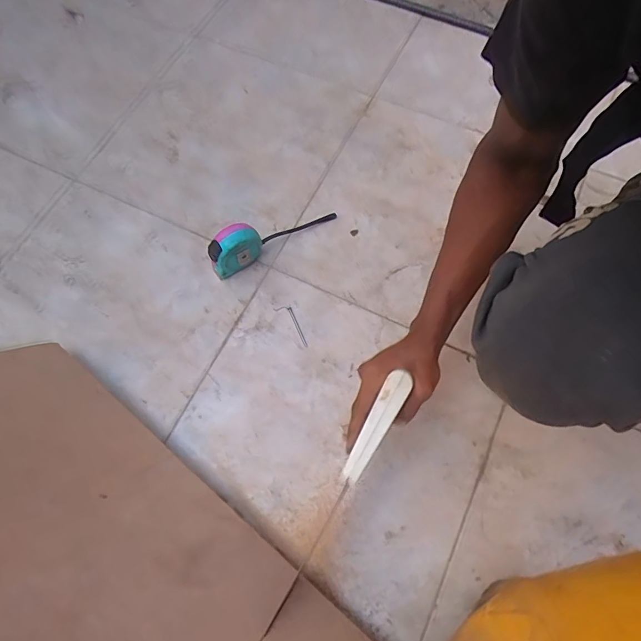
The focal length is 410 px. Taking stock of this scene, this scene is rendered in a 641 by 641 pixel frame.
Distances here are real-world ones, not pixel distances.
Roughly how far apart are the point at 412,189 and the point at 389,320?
249 millimetres

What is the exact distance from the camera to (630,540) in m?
0.509

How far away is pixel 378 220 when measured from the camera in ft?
2.264

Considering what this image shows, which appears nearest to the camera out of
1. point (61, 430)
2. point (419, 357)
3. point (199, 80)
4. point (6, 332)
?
point (419, 357)

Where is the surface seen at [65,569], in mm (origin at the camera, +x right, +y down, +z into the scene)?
(-223, 218, 359)

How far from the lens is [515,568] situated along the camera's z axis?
0.500 meters

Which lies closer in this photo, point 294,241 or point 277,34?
point 294,241

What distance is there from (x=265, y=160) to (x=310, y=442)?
493 mm

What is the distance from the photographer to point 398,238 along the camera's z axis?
68.1cm

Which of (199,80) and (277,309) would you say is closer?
(277,309)

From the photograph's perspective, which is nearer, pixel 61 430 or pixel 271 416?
pixel 61 430

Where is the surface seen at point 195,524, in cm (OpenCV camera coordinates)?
(-14.0, 22.8, 46.1)

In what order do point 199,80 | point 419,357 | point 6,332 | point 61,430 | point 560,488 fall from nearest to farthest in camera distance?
point 419,357 < point 61,430 < point 560,488 < point 6,332 < point 199,80

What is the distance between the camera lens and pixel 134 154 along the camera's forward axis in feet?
2.466

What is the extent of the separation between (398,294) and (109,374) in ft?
1.468

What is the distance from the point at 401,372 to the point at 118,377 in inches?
16.31

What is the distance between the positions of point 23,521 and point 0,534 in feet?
0.066

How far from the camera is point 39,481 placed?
1.370 feet

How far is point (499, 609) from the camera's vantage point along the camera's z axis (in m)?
0.376

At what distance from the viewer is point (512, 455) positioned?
1.791 ft

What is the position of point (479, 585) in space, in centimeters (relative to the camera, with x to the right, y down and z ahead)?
(19.2, 32.0, 49.5)

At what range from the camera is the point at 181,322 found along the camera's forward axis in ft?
2.044

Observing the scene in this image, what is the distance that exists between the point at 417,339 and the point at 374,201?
33.9 centimetres
